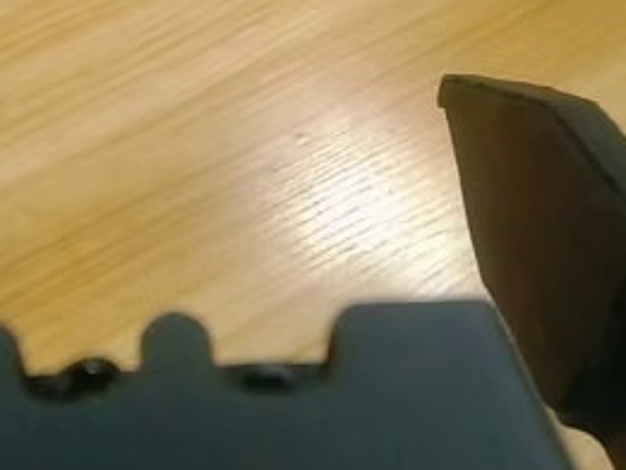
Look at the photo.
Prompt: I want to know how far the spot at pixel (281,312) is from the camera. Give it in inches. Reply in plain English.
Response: That's 12.0 in.

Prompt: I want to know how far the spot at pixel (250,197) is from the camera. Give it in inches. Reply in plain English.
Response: That's 11.8 in.

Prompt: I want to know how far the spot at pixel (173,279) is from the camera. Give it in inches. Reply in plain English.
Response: That's 11.4 in.

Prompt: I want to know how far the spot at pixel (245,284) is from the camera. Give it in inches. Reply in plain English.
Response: That's 11.8 in.

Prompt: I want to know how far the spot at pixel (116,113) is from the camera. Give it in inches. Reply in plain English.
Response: That's 11.1 in.

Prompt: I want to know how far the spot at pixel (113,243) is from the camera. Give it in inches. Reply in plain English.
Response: That's 11.0 in.

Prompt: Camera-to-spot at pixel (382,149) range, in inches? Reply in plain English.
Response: Approximately 12.7 in.

